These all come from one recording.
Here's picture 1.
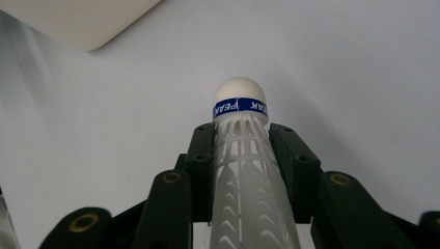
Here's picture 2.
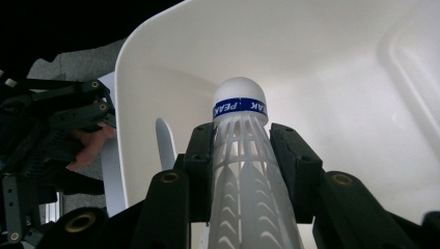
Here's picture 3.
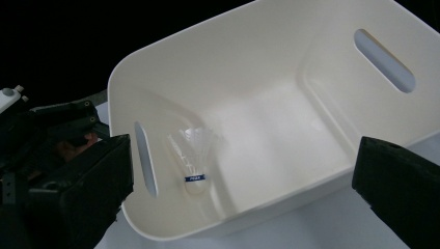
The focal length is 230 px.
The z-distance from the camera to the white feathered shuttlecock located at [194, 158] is 31.3 cm.
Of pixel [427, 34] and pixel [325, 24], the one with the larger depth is pixel [325, 24].
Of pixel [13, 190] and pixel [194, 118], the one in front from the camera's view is pixel [13, 190].
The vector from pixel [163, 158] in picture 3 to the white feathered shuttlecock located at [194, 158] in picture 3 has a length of 6.0 cm.
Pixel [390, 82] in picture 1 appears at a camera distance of 16.9 cm.
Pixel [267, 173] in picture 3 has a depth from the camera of 28.6 cm.
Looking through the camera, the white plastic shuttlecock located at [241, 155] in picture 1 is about 8.1 cm away.
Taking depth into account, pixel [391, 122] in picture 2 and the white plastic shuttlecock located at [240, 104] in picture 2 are 19.7 cm apart.
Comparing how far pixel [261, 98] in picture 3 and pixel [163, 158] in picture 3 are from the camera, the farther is pixel [261, 98] in picture 3.
